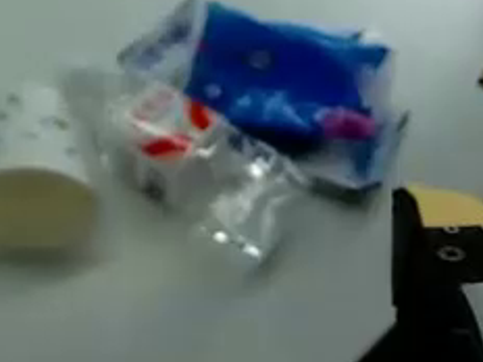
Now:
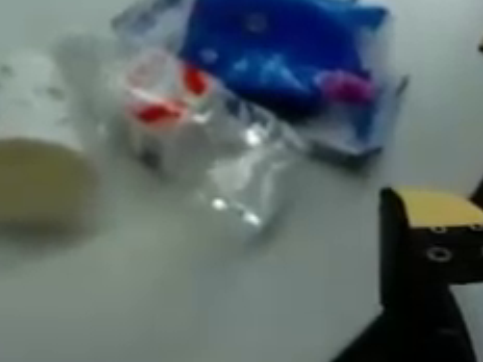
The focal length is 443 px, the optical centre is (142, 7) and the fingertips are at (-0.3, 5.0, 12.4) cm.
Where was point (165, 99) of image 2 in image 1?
[170, 133]
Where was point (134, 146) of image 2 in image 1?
[138, 178]
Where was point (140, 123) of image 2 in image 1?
[145, 156]
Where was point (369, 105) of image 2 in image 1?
[369, 140]
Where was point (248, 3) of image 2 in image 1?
[253, 40]
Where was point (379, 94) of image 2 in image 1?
[380, 130]
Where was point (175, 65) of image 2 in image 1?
[181, 101]
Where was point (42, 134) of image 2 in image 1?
[48, 164]
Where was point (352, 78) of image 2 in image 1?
[353, 114]
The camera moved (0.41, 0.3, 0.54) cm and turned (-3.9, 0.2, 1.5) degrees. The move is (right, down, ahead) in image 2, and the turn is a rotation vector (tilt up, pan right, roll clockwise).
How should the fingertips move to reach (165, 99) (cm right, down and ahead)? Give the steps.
In image 1: (170, 133)
Lens distortion: small
Corrected for the turn = (170, 133) rotated by (3.9, -0.2, -1.5) degrees = (171, 100)
Disparity in x = 171 - 165 = 6 px, too small to triangulate
Estimated depth ≈ 23.0 cm
Right of the camera = (x - centre x) * depth / focal length = (165 - 142) * 23.0 / 443 = 1.2 cm
Down from the camera = (y - centre y) * depth / focal length = (99 - 7) * 23.0 / 443 = 4.8 cm
Offset = (right, down, depth) - fingertips = (1.2, 4.8, 23.0) - (-0.3, 5.0, 12.4) = (1.5, -0.2, 10.6) cm
Between the fingers? no
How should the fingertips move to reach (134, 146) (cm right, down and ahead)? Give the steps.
In image 1: (138, 178)
Lens distortion: small
Corrected for the turn = (138, 178) rotated by (3.9, -0.2, -1.5) degrees = (141, 144)
Disparity in x = 141 - 134 = 7 px, too small to triangulate
Estimated depth ≈ 24.9 cm
Right of the camera ≈ -0.5 cm
Down from the camera ≈ 8.1 cm
Offset = (right, down, depth) - fingertips = (-0.5, 8.1, 24.9) - (-0.3, 5.0, 12.4) = (-0.2, 3.1, 12.5) cm
Between the fingers? no
